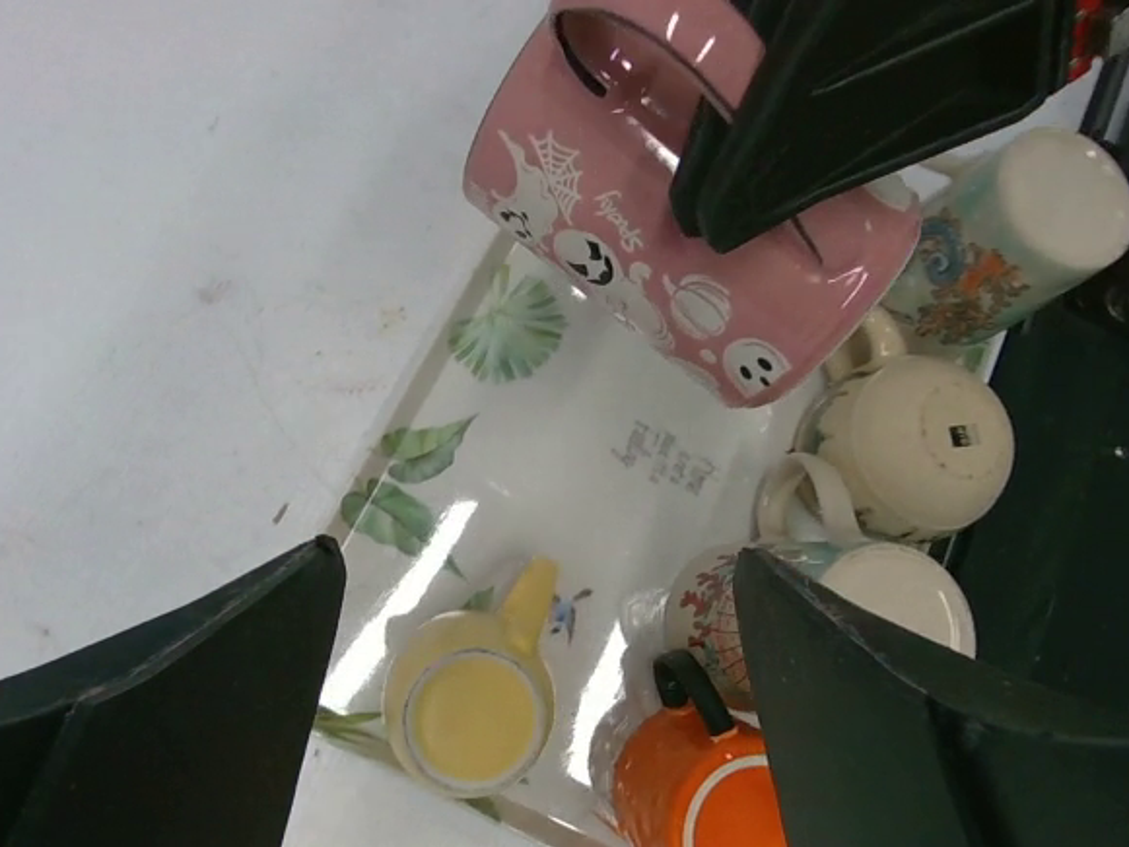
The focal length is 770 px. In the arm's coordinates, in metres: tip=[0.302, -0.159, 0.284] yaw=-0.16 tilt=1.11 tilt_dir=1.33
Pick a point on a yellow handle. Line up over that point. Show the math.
Yellow handle: pixel (527, 607)
Where the gripper would land: (477, 608)
Error right in the image ~ 0.021 m
Error up in the image ~ 0.000 m
Image right, in the arm's axes = (cos(yaw), sin(yaw)) = (cos(-0.16), sin(-0.16)) = (0.987, -0.159)
Image up, in the arm's axes = (-sin(yaw), cos(yaw)) = (0.159, 0.987)
Move = error right * image right + error up * image up = 0.021 * (0.987, -0.159) + 0.000 * (0.159, 0.987) = (0.021, -0.003) m
New position = tip + move = (0.302, -0.159) + (0.021, -0.003) = (0.323, -0.162) m
Length of the move = sqrt(0.021**2 + (-0.003)**2) = 0.021 m
Lined up already (within 0.02 m)? 0.021 >= 0.02, so no
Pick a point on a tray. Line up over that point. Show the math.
Tray: pixel (570, 447)
Where the gripper would land: (477, 608)
Error right in the image ~ 0.051 m
Error up in the image ~ 0.092 m
Image right, in the arm's axes = (cos(yaw), sin(yaw)) = (cos(-0.16), sin(-0.16)) = (0.987, -0.159)
Image up, in the arm's axes = (-sin(yaw), cos(yaw)) = (0.159, 0.987)
Move = error right * image right + error up * image up = 0.051 * (0.987, -0.159) + 0.092 * (0.159, 0.987) = (0.065, 0.083) m
New position = tip + move = (0.302, -0.159) + (0.065, 0.083) = (0.367, -0.076) m
Length of the move = sqrt(0.065**2 + 0.083**2) = 0.105 m
Lined up already (within 0.02 m)? 0.105 >= 0.02, so no
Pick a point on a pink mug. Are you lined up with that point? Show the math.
Pink mug: pixel (578, 144)
Where the gripper would land: (477, 608)
Error right in the image ~ 0.012 m
Error up in the image ~ 0.109 m
Image right, in the arm's axes = (cos(yaw), sin(yaw)) = (cos(-0.16), sin(-0.16)) = (0.987, -0.159)
Image up, in the arm's axes = (-sin(yaw), cos(yaw)) = (0.159, 0.987)
Move = error right * image right + error up * image up = 0.012 * (0.987, -0.159) + 0.109 * (0.159, 0.987) = (0.029, 0.106) m
New position = tip + move = (0.302, -0.159) + (0.029, 0.106) = (0.331, -0.053) m
Length of the move = sqrt(0.029**2 + 0.106**2) = 0.110 m
Lined up (within 0.02 m)? 0.110 >= 0.02, so no
